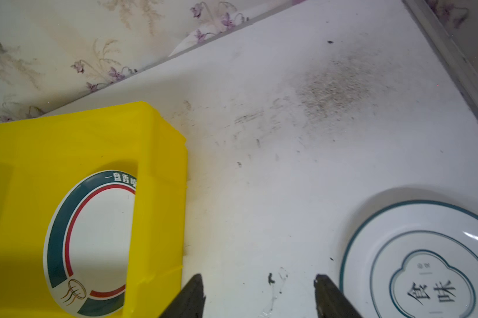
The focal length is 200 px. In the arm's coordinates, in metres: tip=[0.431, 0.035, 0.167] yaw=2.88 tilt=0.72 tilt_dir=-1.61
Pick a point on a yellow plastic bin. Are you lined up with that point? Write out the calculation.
Yellow plastic bin: at (35, 156)
Spot straight below the gripper: (279, 246)
Error right in the picture ≈ -0.378 m
Error up in the picture ≈ 0.124 m
Picture right, in the arm's axes = (cos(yaw), sin(yaw)) = (cos(2.88), sin(2.88)) = (-0.966, 0.259)
Picture up, in the arm's axes = (-sin(yaw), cos(yaw)) = (-0.259, -0.966)
Move = error right × picture right + error up × picture up = -0.378 × (-0.966, 0.259) + 0.124 × (-0.259, -0.966) = (0.333, -0.218) m
New position = tip + move = (0.431, 0.035) + (0.333, -0.218) = (0.764, -0.183) m
Distance to move = √(0.333² + (-0.218)²) = 0.398 m
Lined up (within 0.02 m)? 0.398 ≥ 0.02, so no
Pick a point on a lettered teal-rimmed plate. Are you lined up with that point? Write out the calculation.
Lettered teal-rimmed plate: at (437, 281)
Spot straight below the gripper: (279, 246)
Error right in the picture ≈ 0.169 m
Error up in the picture ≈ -0.032 m
Picture right, in the arm's axes = (cos(yaw), sin(yaw)) = (cos(2.88), sin(2.88)) = (-0.966, 0.259)
Picture up, in the arm's axes = (-sin(yaw), cos(yaw)) = (-0.259, -0.966)
Move = error right × picture right + error up × picture up = 0.169 × (-0.966, 0.259) + (-0.032) × (-0.259, -0.966) = (-0.155, 0.075) m
New position = tip + move = (0.431, 0.035) + (-0.155, 0.075) = (0.276, 0.110) m
Distance to move = √((-0.155)² + 0.075²) = 0.172 m
Lined up (within 0.02 m)? 0.172 ≥ 0.02, so no
